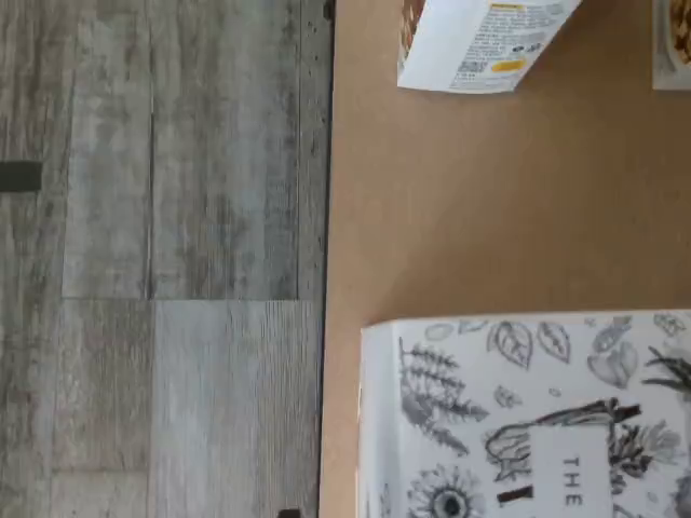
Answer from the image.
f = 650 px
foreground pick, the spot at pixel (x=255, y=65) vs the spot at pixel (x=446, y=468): the spot at pixel (x=446, y=468)
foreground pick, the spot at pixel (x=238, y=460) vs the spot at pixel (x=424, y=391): the spot at pixel (x=424, y=391)
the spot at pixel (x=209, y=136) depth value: 39.2 centimetres
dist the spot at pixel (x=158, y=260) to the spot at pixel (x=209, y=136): 8.0 centimetres
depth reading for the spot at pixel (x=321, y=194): 39.2 centimetres
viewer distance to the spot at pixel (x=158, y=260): 38.2 centimetres
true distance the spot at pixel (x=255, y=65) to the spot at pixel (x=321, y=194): 8.9 centimetres
